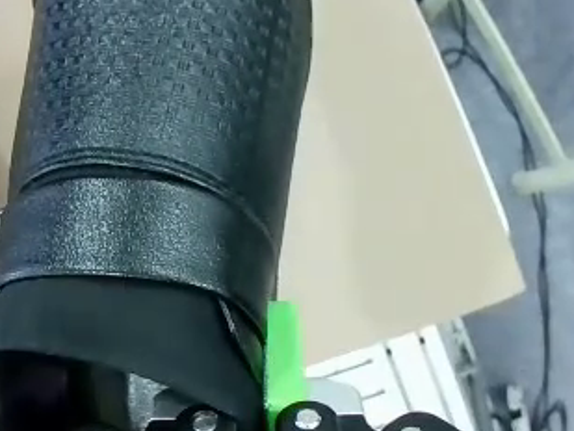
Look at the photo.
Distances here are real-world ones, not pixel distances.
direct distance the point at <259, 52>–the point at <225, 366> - 7.0 centimetres
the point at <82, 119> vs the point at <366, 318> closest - The point at <82, 119>
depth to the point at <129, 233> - 12.1 centimetres
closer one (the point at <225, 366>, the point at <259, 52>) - The point at <225, 366>
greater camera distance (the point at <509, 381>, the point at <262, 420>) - The point at <509, 381>
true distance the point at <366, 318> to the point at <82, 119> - 32.8 centimetres
